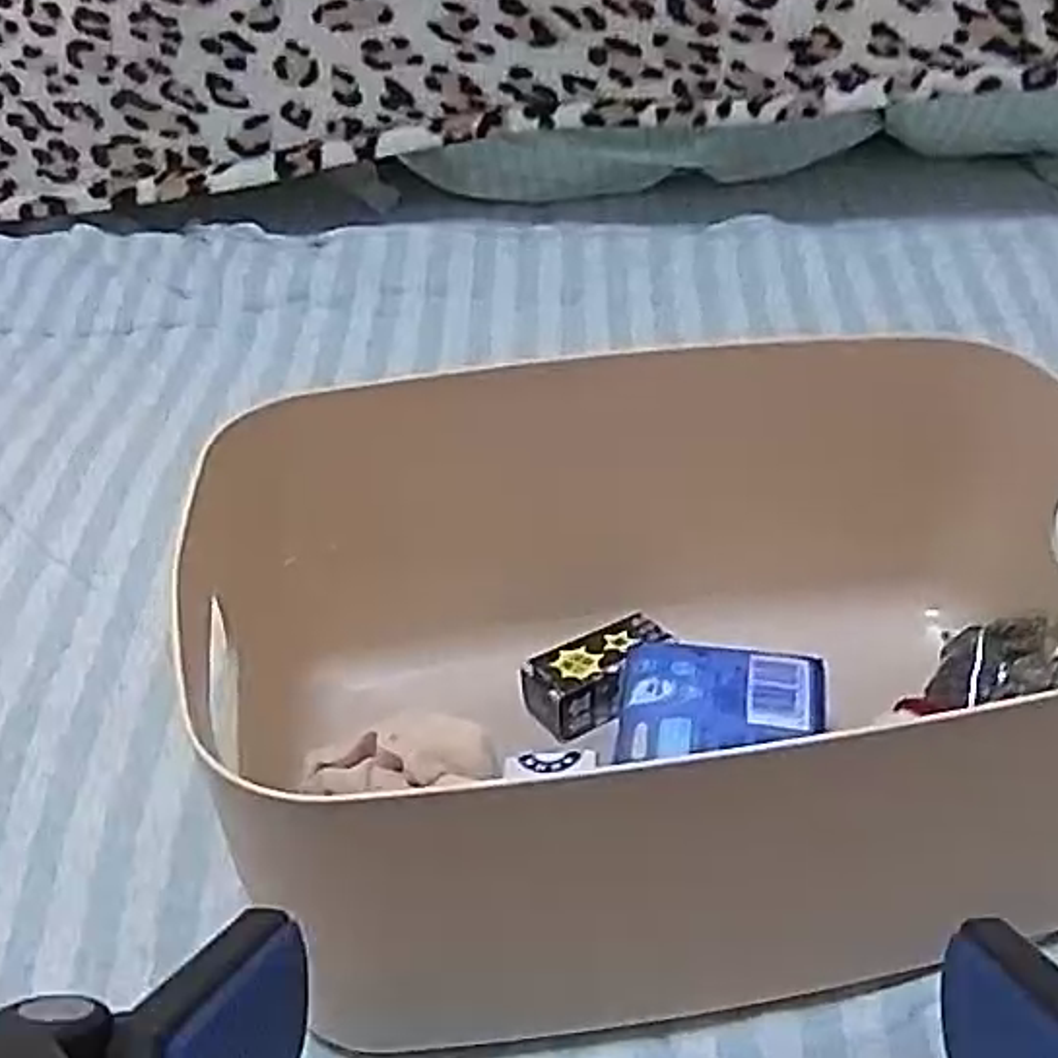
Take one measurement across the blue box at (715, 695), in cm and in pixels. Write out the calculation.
Actual span ≈ 6.8 cm
Opposite edges: (618, 705), (823, 684)
Apparent span = √((823 − 618)² + (705 − 684)²) = 206 px
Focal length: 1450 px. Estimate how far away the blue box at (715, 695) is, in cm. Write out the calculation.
Depth = focal length × actual span / apparent span = 1450 × 6.8 / 206 = 47.9 cm
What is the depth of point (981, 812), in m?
0.371
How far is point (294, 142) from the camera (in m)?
0.797
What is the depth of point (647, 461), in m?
0.517
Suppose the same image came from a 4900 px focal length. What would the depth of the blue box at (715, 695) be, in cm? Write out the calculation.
Depth = focal length × actual span / apparent span = 4900 × 6.8 / 206 = 161.7 cm
